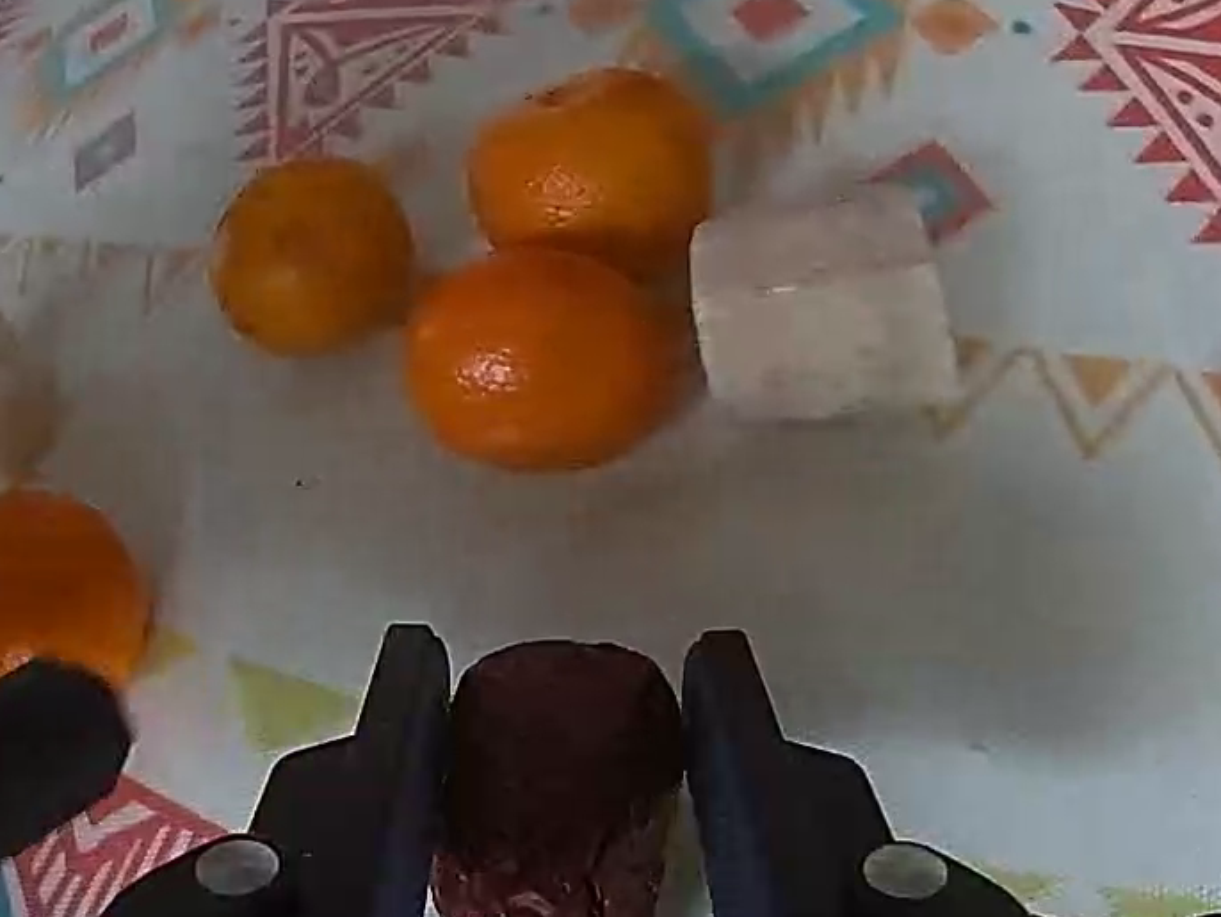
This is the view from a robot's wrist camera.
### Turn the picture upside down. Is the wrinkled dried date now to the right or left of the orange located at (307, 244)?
left

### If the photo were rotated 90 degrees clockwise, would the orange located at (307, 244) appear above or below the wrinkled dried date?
above

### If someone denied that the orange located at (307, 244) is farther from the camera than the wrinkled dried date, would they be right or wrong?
wrong

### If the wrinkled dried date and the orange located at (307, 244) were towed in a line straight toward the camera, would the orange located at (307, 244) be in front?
no

